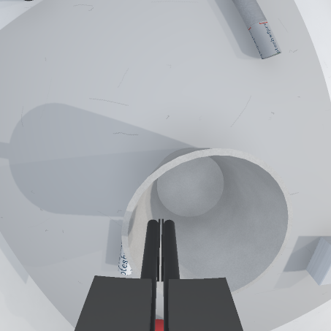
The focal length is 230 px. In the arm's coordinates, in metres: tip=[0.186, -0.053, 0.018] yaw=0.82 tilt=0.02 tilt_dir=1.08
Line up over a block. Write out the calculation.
Block: pixel (326, 260)
Spot straight below the gripper: (160, 178)
Gap right in the image ≈ 0.180 m
Gap up in the image ≈ -0.083 m
Image right, in the arm's axes = (cos(yaw), sin(yaw)) = (cos(0.82), sin(0.82)) = (0.682, 0.731)
Image up, in the arm's axes = (-sin(yaw), cos(yaw)) = (-0.731, 0.682)
Move = gap right × image right + gap up × image up = 0.180 × (0.682, 0.731) + (-0.083) × (-0.731, 0.682) = (0.183, 0.075) m
New position = tip + move = (0.186, -0.053) + (0.183, 0.075) = (0.369, 0.022) m
Length of the move = √(0.183² + 0.075²) = 0.198 m
Lined up already (within 0.02 m)? 0.198 ≥ 0.02, so no
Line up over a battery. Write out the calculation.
Battery: pixel (258, 28)
Spot straight below the gripper: (160, 178)
Gap right in the image ≈ 0.074 m
Gap up in the image ≈ 0.123 m
Image right, in the arm's axes = (cos(yaw), sin(yaw)) = (cos(0.82), sin(0.82)) = (0.682, 0.731)
Image up, in the arm's axes = (-sin(yaw), cos(yaw)) = (-0.731, 0.682)
Move = gap right × image right + gap up × image up = 0.074 × (0.682, 0.731) + 0.123 × (-0.731, 0.682) = (-0.039, 0.138) m
New position = tip + move = (0.186, -0.053) + (-0.039, 0.138) = (0.147, 0.085) m
Length of the move = √((-0.039)² + 0.138²) = 0.143 m
Lined up already (within 0.02 m)? 0.143 ≥ 0.02, so no
